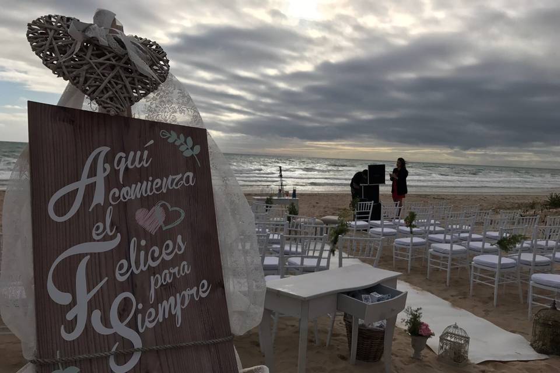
### What distance is the wicker basket from the camera at? Use m.
3.48 m

### How far is the surface at 160,213 to the chair seat cushion @ 494,261? Use m.
3.67 m

### How long would a straight line from the white decorative birdcage @ 454,345 to the wicker basket @ 366,341 be? Use m.
0.60 m

### The surface at 192,225 is how far from the camera? Use m.
2.17 m

### Tell me the distance from the viewpoint to the chair seat cushion @ 494,261. Use m.
4.78 m

### The white decorative birdcage @ 454,345: less than 2 m from camera?
no

### The surface at 160,213 is how far from the camera? Use m.
2.12 m

